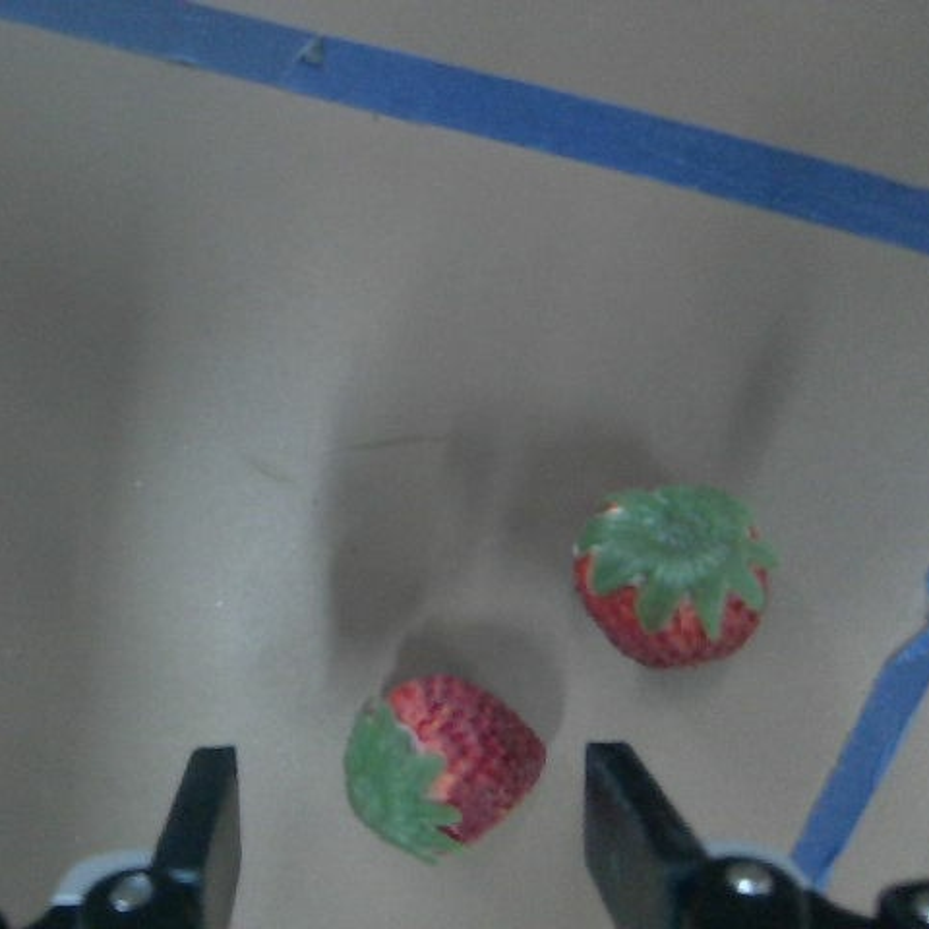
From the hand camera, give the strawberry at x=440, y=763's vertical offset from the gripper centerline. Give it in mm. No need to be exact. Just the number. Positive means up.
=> 6
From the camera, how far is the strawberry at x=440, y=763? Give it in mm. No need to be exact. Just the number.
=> 158
